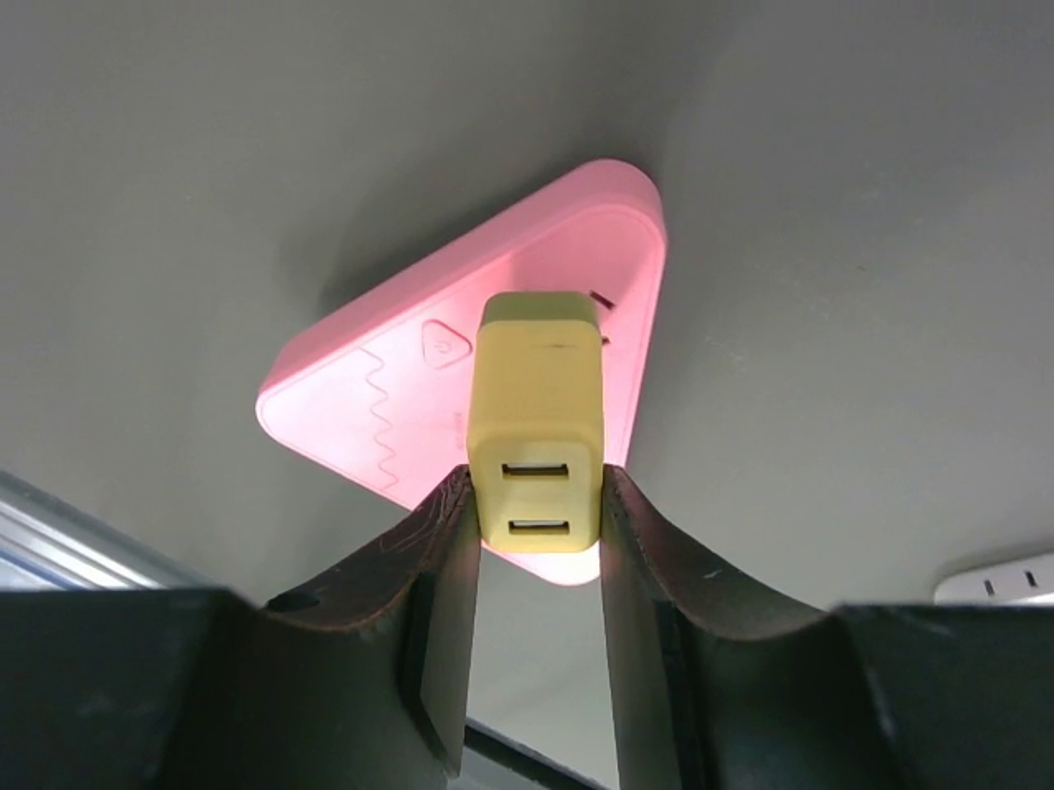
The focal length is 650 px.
The pink triangular socket stays put; if you carried the yellow plug there, would you move it right or left across the image?
Options: left | right
=> left
How does the pink triangular socket compare with the yellow plug in distance from the camera? Answer closer or farther.
Options: closer | farther
=> farther
For grasp planning: is the width of the yellow plug less than 1 cm?
Options: Yes | No
=> No
